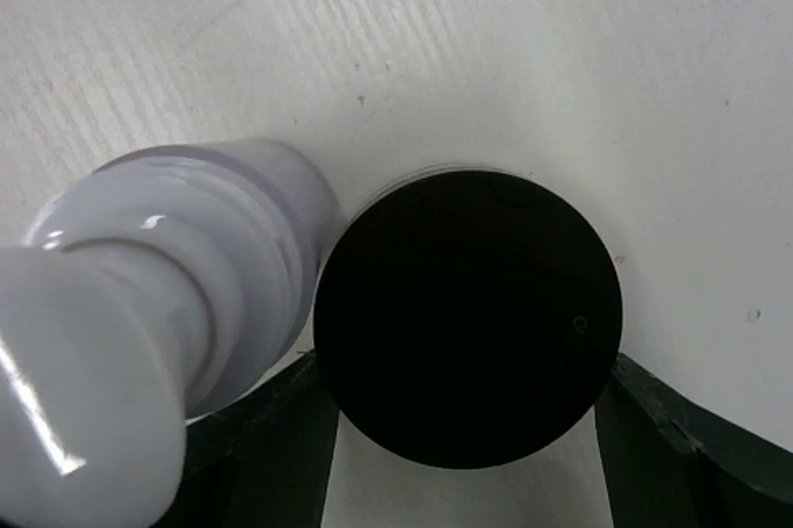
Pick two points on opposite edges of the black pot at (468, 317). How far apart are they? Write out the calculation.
Physical size ≈ 6.0 cm
Edge pixels: (468, 170), (468, 468)
Size in pixels = 468 - 170 = 298 px
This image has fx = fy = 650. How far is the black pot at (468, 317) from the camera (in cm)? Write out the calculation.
Depth = focal length · physical size / size in pixels = 650 · 6.0 / 298 = 13.1 cm
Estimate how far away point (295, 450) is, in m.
0.111
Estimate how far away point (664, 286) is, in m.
0.158
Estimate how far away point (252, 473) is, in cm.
9.1
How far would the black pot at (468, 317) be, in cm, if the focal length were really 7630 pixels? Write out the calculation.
Depth = focal length · physical size / size in pixels = 7630 · 6.0 / 298 = 153.6 cm
